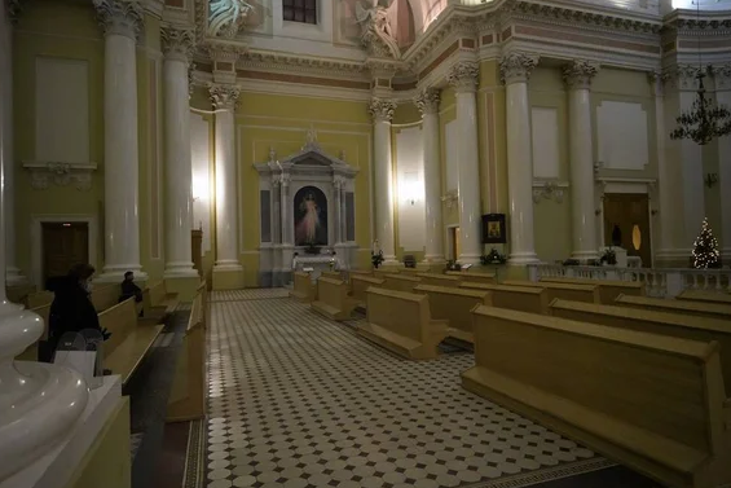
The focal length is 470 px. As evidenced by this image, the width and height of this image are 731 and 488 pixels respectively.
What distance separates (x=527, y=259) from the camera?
13171 mm

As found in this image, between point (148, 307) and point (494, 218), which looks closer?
point (148, 307)

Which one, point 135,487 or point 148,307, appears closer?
point 135,487

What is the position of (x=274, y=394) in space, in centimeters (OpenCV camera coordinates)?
(-82, 136, 426)

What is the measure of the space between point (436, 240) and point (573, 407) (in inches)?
526

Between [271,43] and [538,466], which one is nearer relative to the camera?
[538,466]

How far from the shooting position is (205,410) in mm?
3726

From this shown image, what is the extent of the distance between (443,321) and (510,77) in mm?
10045

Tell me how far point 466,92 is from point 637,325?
11.6m

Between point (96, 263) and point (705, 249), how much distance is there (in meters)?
14.3

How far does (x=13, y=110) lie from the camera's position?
878 centimetres

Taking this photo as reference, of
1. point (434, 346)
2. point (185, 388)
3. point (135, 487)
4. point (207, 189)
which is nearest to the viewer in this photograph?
point (135, 487)

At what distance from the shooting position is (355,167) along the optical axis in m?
18.0

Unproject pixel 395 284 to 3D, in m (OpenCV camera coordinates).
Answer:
(0.58, 0.78, 9.18)

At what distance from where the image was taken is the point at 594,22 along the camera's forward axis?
14067 millimetres

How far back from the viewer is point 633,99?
14867mm

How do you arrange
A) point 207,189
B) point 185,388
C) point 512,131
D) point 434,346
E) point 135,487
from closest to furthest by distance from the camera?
point 135,487 → point 185,388 → point 434,346 → point 512,131 → point 207,189

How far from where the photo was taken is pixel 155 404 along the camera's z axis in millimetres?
3963

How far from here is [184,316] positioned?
9007 mm

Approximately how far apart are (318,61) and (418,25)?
402cm

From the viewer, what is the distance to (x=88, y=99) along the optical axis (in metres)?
9.27

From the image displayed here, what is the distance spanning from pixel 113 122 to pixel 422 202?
1156cm

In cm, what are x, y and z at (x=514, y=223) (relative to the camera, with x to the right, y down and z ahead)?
(424, -59, 1344)
